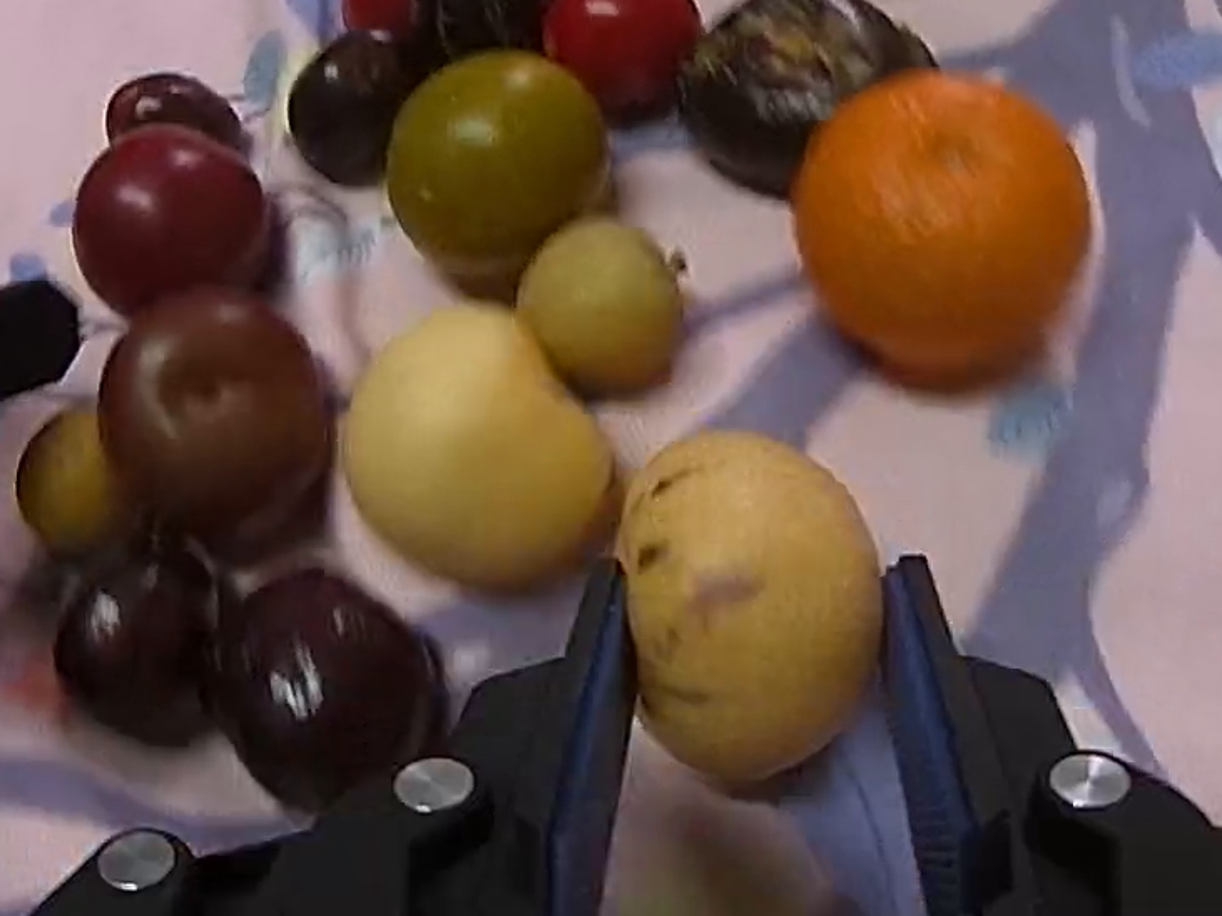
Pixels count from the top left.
Could you work out how the yellow speckled fruit at pixel (x=751, y=602) must move to reach the green-brown plum at pixel (x=493, y=159), in terms of the camera's left/right, up/down and forward/back? (in millimetres) Use signs: + is right and up and forward. Return JSON. Answer: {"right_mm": -43, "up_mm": 55, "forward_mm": 60}
which direction does the pale yellow pear at pixel (x=475, y=443) need to be dragged to reach the yellow speckled fruit at pixel (x=751, y=602), right or left? Return JSON. Answer: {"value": "right"}
In terms of width, is the yellow speckled fruit at pixel (x=751, y=602) smaller than 50 mm? Return JSON. Answer: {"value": true}
